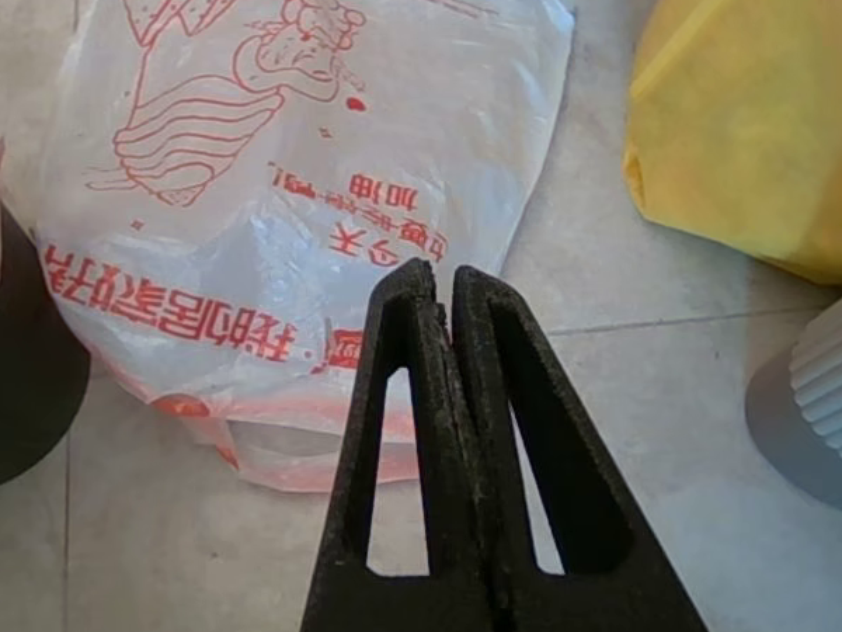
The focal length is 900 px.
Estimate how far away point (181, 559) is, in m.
0.62
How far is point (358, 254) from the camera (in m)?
0.57
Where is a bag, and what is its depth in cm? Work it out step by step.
Position in the image: (313, 79)
Edge pixels: (48, 143), (501, 257)
Apparent size = √((501 - 48)² + (257 - 143)²) = 467 px
Actual size ≈ 36.2 cm
Depth = focal length × actual size / apparent size = 900 × 36.2 / 467 = 69.8 cm
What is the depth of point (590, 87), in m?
0.72
